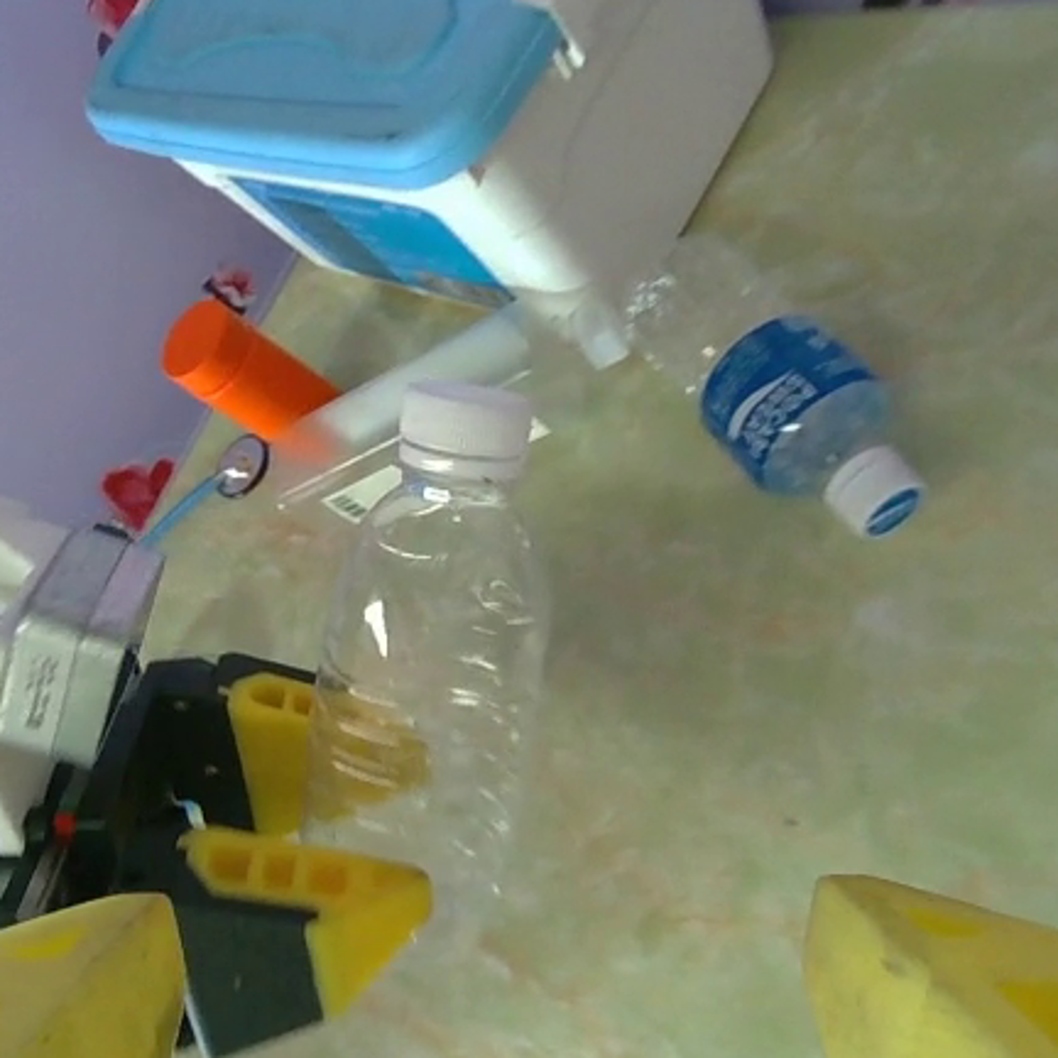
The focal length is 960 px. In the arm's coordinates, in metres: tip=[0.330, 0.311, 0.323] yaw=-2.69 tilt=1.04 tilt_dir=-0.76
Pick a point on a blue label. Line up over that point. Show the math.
Blue label: at (799, 410)
Going straight down, the gripper lands at: (963, 1025)
Error right in the image ≈ 0.003 m
Error up in the image ≈ 0.212 m
Image right, in the arm's axes = (cos(yaw), sin(yaw)) = (cos(-2.69), sin(-2.69)) = (-0.900, -0.436)
Image up, in the arm's axes = (-sin(yaw), cos(yaw)) = (0.436, -0.900)
Move = error right · image right + error up · image up = 0.003 · (-0.900, -0.436) + 0.212 · (0.436, -0.900) = (0.090, -0.192) m
New position = tip + move = (0.330, 0.311) + (0.090, -0.192) = (0.420, 0.119) m
Distance to move = √(0.090² + (-0.192)²) = 0.212 m
Lined up before the move (within 0.02 m)? 0.212 ≥ 0.02, so no
